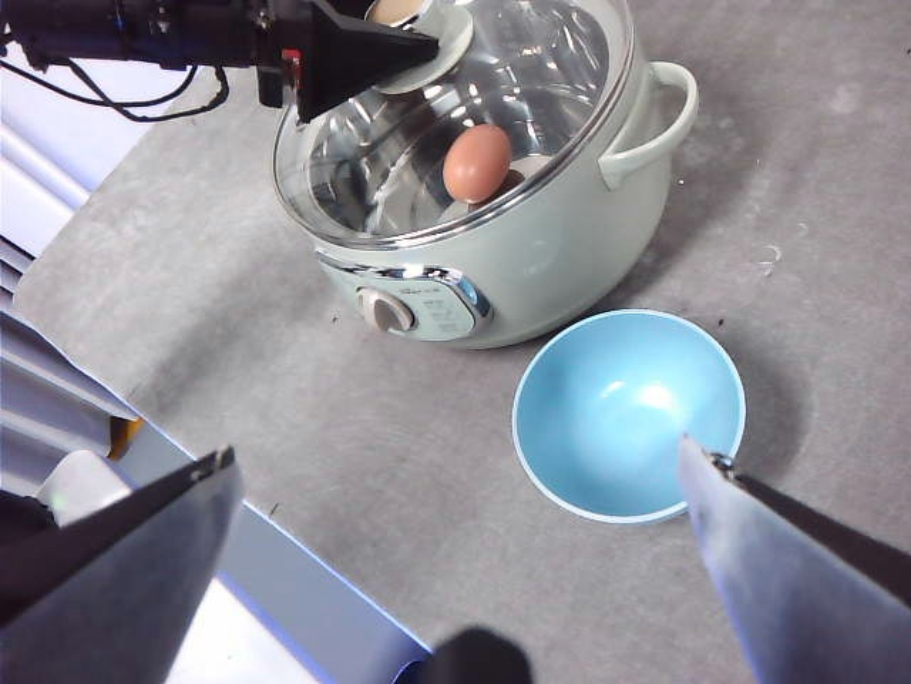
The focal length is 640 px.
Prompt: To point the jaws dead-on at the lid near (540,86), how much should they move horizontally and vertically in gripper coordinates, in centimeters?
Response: It's 5.1 centimeters to the right and 7.5 centimeters up in the gripper's frame.

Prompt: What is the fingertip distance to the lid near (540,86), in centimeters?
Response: roughly 37.1 centimeters

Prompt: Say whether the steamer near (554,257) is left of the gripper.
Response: No

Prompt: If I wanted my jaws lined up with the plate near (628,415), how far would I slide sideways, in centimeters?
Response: Something like 9.6 centimeters to the right.

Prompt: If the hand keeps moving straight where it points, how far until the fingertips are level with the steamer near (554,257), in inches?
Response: The steamer near (554,257) is 9.3 inches ahead.

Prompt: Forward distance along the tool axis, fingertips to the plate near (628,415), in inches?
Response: Approx. 8.7 inches.

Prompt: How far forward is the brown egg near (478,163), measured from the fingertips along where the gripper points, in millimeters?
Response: 327 millimeters ahead.

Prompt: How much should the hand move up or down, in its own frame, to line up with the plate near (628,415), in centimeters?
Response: The gripper should go 10.5 centimeters down.

